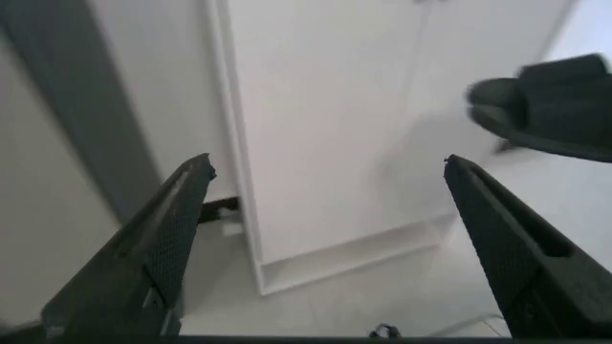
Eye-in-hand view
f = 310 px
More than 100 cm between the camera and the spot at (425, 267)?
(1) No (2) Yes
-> (1)
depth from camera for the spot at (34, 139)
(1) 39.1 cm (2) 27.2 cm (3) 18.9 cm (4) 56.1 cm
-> (2)
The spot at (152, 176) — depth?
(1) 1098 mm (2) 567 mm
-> (2)
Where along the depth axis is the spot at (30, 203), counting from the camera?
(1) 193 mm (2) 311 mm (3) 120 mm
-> (2)
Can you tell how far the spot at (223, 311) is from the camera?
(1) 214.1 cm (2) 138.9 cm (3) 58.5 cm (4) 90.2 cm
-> (3)
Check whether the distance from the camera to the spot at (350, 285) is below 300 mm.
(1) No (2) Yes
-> (1)
